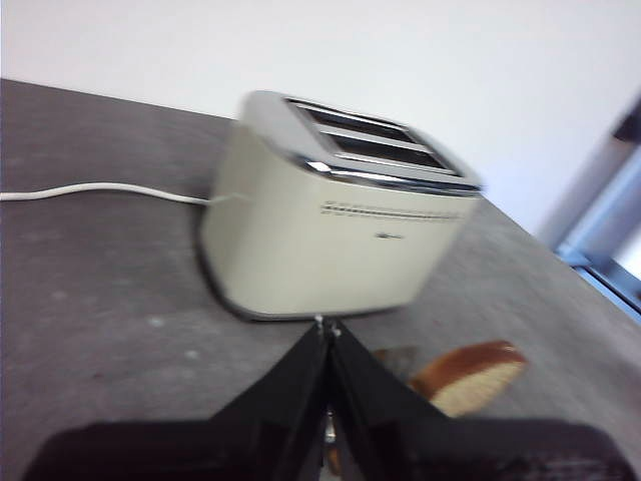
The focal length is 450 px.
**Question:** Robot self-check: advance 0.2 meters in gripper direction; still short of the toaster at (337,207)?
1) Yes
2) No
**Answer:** 1

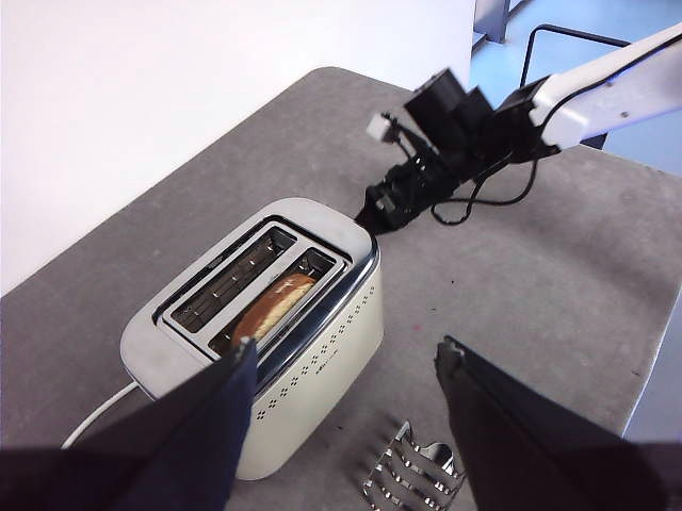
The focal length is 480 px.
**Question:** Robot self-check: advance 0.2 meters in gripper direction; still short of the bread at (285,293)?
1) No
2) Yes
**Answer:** 2

